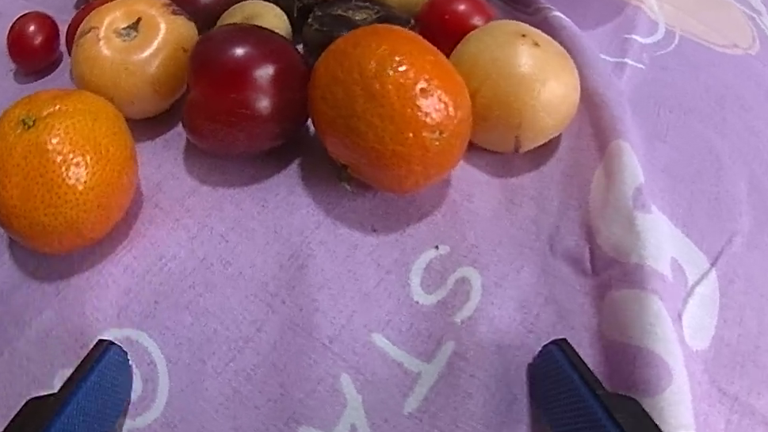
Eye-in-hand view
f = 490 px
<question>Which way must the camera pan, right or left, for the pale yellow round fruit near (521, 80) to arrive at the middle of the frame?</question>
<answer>Right</answer>
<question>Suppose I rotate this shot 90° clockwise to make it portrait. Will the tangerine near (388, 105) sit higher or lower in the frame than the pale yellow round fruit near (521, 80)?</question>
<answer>Higher</answer>
